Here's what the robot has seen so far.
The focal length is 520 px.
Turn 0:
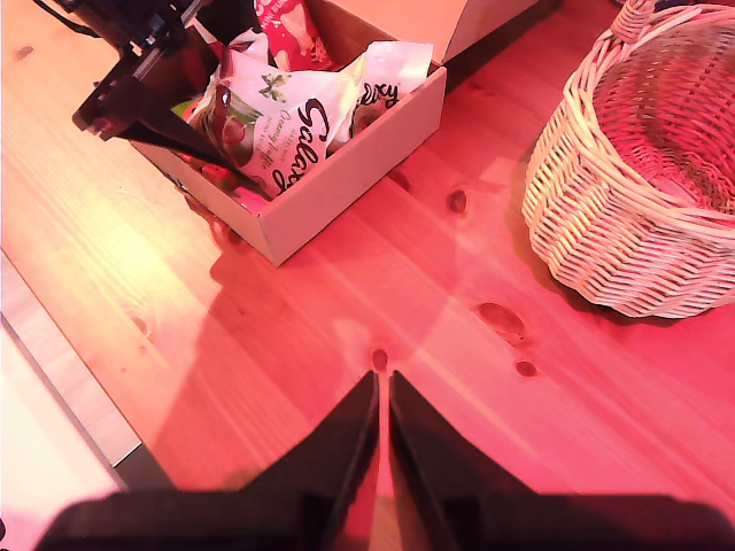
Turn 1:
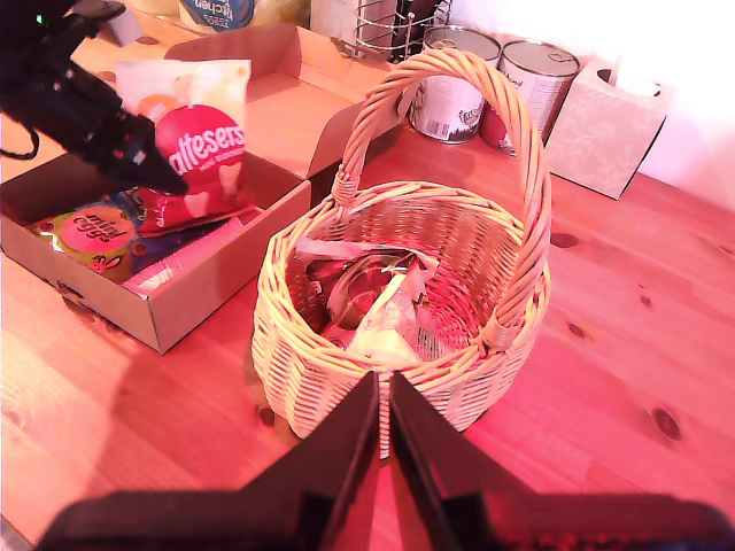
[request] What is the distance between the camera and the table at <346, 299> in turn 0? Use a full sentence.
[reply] The camera sees the table at <346, 299> in turn 0 at a depth of 39.4 cm.
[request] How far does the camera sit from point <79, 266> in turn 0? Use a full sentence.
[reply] The depth of point <79, 266> in turn 0 is 41.1 cm.
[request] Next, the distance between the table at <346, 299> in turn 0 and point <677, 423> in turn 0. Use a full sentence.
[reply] The segment joining the table at <346, 299> in turn 0 and point <677, 423> in turn 0 has a length of 24.0 cm.
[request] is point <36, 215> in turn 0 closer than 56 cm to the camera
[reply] Yes.
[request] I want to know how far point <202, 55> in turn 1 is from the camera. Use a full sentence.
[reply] The photo places point <202, 55> in turn 1 at a depth of 59.5 cm.
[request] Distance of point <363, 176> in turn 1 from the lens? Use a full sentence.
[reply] From the lens, point <363, 176> in turn 1 is about 63.9 cm away.
